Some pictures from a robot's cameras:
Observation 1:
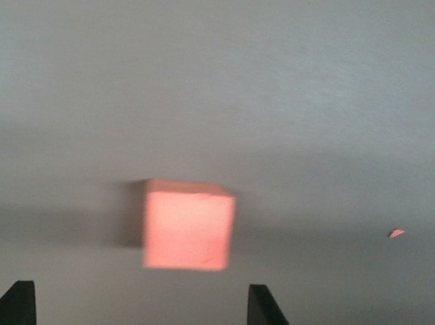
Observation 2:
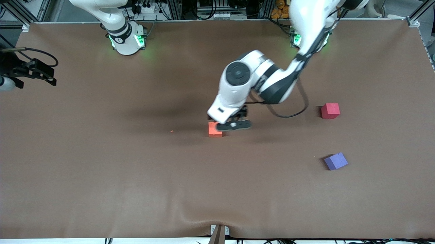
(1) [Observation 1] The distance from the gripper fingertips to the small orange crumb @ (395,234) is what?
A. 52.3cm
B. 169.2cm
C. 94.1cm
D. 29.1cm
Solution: D
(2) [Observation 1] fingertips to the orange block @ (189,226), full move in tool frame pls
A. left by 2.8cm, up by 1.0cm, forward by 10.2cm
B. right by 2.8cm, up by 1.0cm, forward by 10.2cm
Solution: B
